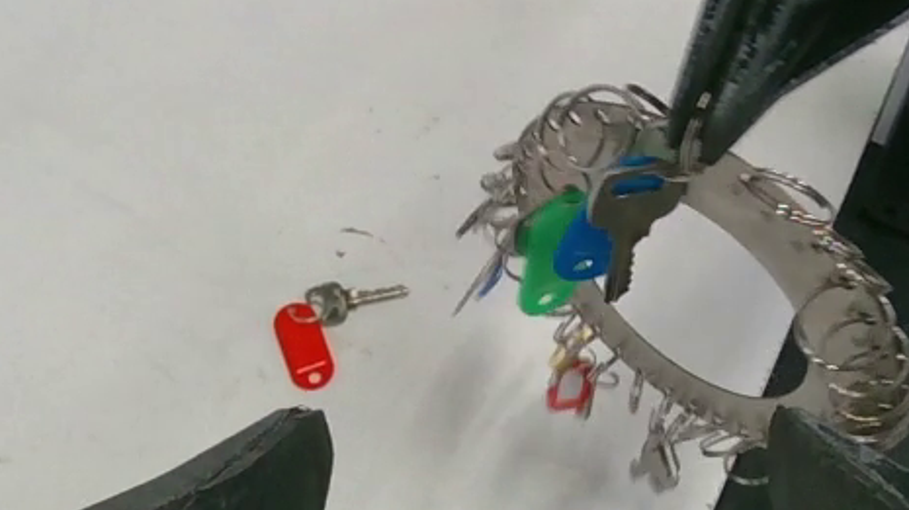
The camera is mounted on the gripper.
end effector lateral offset to the red tag near (307, 356) ... Left 12.3 cm
jaw tips to the red tag near (307, 356) forward along the tool axis ... 17.8 cm
